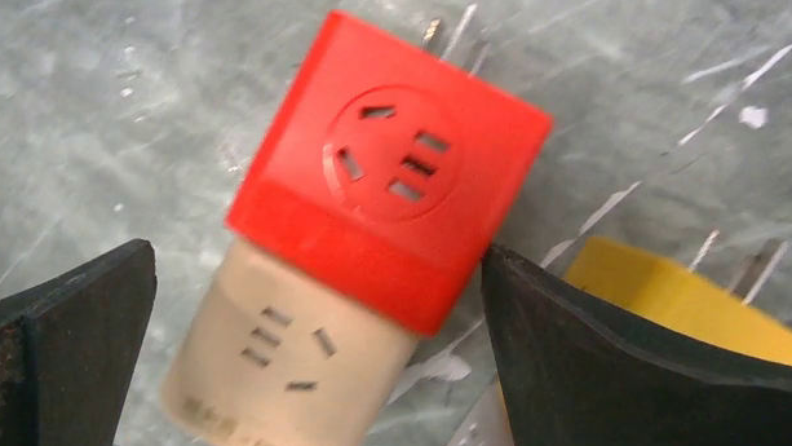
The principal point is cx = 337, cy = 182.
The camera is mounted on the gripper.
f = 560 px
Measured from the gripper fingertips, where does the red cube adapter sit? Use cm and the camera axes x right, y down, z forward, and give x, y, z.
(2.0, -2.6, -2.1)

